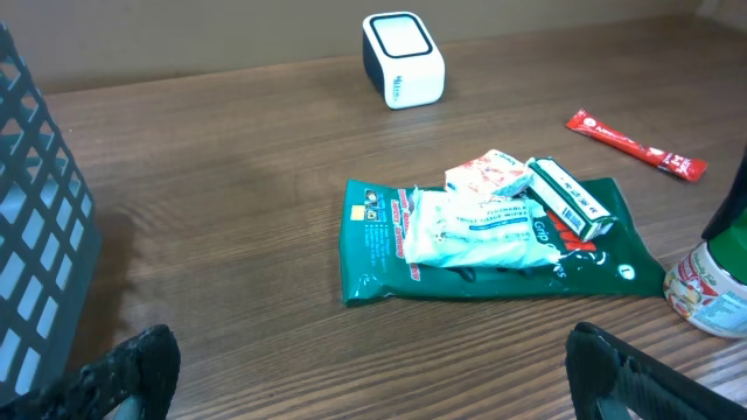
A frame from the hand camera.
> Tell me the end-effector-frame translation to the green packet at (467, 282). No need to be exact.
Shift 3 inches right, 5 inches down and 7 inches forward.
